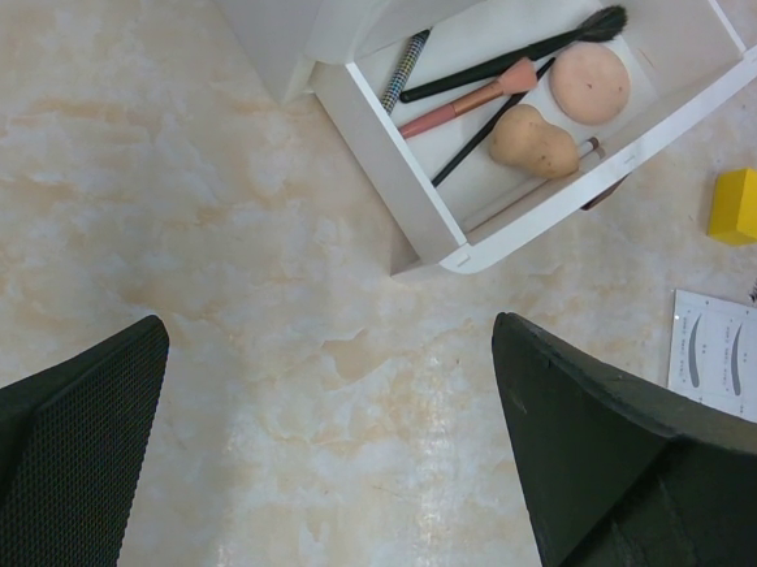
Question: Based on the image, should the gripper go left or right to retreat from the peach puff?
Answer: Left

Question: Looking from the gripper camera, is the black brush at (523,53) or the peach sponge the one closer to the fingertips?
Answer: The peach sponge

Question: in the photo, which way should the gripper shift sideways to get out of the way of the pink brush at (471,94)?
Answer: Left

